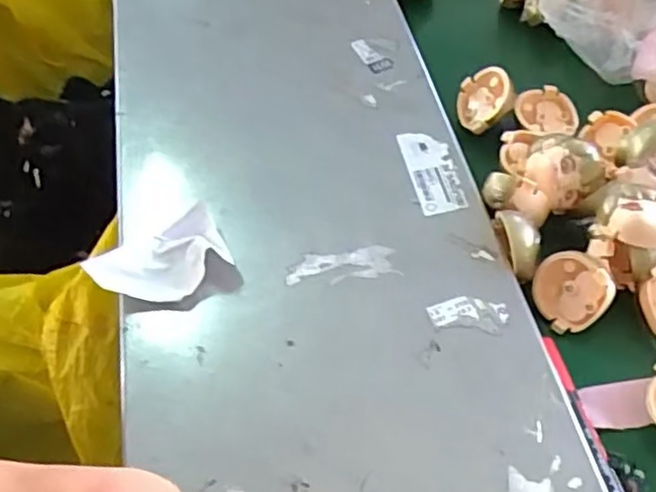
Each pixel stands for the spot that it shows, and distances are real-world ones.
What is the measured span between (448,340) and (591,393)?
0.09m

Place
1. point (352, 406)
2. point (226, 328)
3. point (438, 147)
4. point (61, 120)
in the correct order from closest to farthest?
point (352, 406) < point (226, 328) < point (438, 147) < point (61, 120)

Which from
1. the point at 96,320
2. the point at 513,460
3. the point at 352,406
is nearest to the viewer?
the point at 513,460

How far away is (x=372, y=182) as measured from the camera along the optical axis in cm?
45.5

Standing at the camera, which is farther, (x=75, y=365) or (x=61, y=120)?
(x=61, y=120)

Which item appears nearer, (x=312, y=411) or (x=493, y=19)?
(x=312, y=411)

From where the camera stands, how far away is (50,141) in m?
0.87

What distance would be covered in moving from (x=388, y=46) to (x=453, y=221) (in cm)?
18.5

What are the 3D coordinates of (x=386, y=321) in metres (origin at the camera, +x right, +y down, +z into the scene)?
(0.036, 0.045, 0.386)

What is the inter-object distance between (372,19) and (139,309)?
0.30 meters

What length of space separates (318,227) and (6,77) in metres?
0.74

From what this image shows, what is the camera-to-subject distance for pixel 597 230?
15.23 inches

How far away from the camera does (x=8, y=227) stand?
2.649 ft

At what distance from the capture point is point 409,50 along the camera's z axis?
0.54 m

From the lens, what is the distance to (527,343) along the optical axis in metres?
0.36

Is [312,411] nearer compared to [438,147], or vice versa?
[312,411]

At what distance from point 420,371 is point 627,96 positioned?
0.30 meters

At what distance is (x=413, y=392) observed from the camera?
0.35 m

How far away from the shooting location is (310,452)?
34.2 centimetres

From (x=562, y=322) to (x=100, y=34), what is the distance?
33.08 inches

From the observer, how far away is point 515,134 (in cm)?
46.9

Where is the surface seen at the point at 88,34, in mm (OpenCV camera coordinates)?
(-330, -294, 1001)

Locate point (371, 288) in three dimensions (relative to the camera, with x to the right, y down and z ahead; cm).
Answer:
(2.8, 2.7, 40.2)
